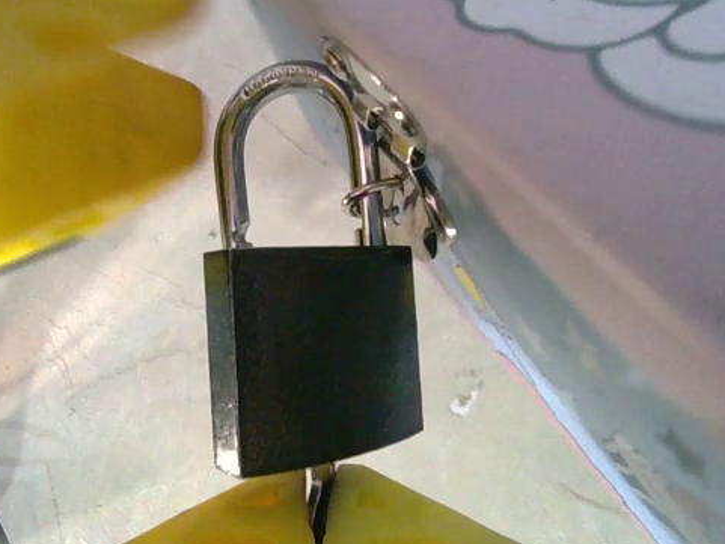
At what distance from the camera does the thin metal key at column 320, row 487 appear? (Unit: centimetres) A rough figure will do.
Roughly 8 centimeters.
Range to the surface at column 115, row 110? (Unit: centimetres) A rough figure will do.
Roughly 10 centimeters.
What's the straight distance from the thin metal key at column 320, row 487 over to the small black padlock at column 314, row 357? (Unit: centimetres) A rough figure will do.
Roughly 2 centimeters.
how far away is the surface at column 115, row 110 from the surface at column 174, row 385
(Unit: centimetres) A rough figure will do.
Roughly 16 centimeters.
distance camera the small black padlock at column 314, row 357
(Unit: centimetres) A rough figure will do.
Roughly 8 centimeters.
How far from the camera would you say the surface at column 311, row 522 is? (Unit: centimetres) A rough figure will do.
Roughly 7 centimeters.
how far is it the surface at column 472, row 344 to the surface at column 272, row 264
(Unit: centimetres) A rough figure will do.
Roughly 11 centimeters.
